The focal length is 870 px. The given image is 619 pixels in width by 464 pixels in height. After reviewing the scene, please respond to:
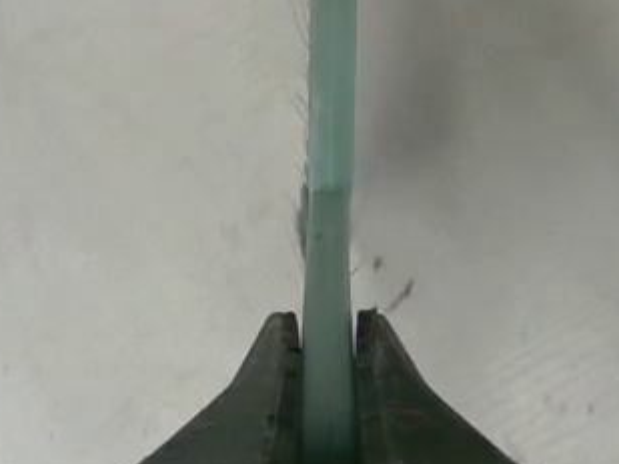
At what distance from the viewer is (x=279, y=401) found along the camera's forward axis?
0.334ft

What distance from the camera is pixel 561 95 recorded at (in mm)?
323

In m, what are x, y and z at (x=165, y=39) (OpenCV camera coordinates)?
(-0.059, -0.079, 0.349)

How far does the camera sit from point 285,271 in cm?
34.9

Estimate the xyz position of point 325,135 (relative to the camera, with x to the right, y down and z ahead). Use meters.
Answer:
(0.002, -0.015, 0.130)

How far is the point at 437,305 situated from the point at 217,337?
0.092 meters

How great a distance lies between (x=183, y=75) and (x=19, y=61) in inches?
2.82

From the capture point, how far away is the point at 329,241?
12.8cm

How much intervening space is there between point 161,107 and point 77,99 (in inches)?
1.44

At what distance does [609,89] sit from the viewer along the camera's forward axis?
0.320 meters

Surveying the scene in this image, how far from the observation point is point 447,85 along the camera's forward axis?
0.331 meters

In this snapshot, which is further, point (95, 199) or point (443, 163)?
point (95, 199)

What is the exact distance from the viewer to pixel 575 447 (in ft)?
1.099

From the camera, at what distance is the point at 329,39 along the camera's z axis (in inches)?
5.28

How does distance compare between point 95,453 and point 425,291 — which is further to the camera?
point 95,453

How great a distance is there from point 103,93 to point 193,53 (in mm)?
42

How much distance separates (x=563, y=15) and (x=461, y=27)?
0.038 m

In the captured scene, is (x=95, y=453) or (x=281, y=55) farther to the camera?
(x=95, y=453)

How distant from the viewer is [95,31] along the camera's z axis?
1.163 ft

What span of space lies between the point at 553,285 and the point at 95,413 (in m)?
0.198

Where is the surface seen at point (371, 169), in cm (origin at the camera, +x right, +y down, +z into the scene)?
(2.4, -2.6, 33.9)
